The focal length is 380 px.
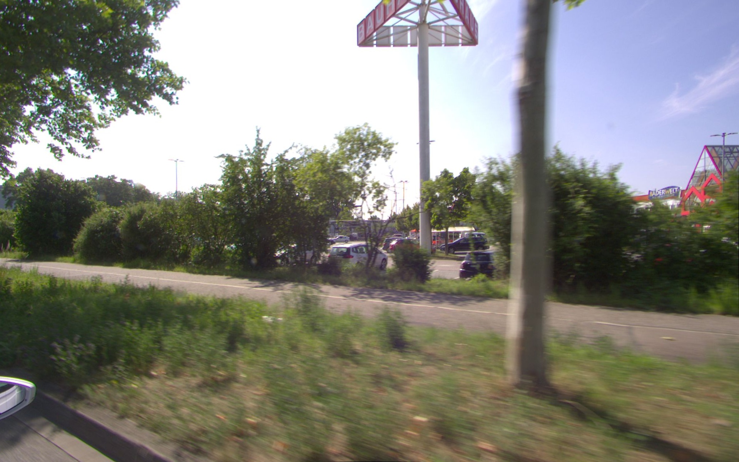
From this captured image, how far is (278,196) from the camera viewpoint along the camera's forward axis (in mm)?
16303

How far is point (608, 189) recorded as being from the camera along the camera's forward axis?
9974 millimetres

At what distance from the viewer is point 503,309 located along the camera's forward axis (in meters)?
7.58

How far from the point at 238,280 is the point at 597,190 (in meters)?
10.7

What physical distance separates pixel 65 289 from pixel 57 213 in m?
23.8

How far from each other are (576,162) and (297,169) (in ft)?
29.5

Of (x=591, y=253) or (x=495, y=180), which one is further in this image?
(x=495, y=180)

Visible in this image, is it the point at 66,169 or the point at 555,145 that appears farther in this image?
the point at 66,169

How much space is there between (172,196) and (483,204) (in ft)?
52.5

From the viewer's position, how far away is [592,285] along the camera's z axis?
9.37 meters

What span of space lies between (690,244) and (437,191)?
714cm

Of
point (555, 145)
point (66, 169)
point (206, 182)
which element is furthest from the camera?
point (66, 169)

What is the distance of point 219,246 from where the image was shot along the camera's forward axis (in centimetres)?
1834

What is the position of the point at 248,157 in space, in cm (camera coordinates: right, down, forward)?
(-517, -329, 1608)

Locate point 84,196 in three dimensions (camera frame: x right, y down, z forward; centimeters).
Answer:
(-2236, -314, 2960)

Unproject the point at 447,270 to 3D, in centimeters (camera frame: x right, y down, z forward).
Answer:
(461, 188, 2260)

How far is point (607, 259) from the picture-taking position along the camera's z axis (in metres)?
9.15

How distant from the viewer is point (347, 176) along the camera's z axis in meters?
12.1

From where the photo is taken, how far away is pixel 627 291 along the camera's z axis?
28.0 ft

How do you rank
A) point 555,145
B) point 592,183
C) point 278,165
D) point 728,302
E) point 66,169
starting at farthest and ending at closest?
1. point 66,169
2. point 278,165
3. point 592,183
4. point 728,302
5. point 555,145

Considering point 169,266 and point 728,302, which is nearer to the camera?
point 728,302

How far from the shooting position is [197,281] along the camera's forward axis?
12057 mm

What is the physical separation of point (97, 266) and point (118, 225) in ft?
12.4
